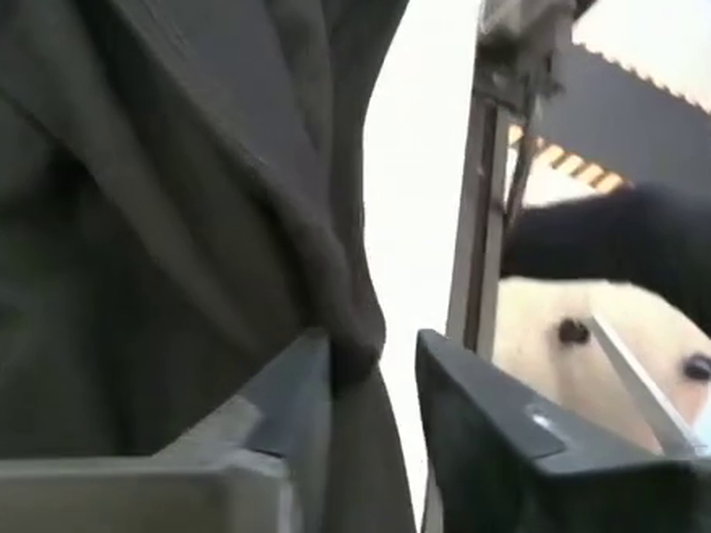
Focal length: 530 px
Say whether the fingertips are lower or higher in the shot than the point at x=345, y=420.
The fingertips are higher in the shot.
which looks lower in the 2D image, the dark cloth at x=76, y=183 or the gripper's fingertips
In the 2D image, the gripper's fingertips appear lower than the dark cloth at x=76, y=183.
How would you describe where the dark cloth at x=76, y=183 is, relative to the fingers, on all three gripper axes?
The arm brings its fingertips to the dark cloth at x=76, y=183 by translating the gripper 7.7 centimeters to the left, 2.8 centimeters up and 4.3 centimeters forward.
